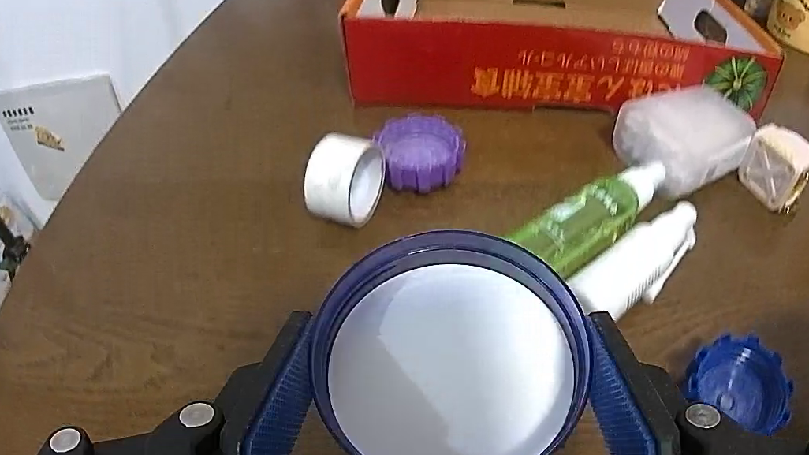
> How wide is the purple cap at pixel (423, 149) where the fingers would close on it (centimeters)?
Roughly 4.8 cm.
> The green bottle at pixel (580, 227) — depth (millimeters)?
Close to 219 mm.
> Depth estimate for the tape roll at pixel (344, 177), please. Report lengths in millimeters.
Roughly 231 mm.
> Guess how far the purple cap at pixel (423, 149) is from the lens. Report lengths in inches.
Its depth is about 10.9 in.
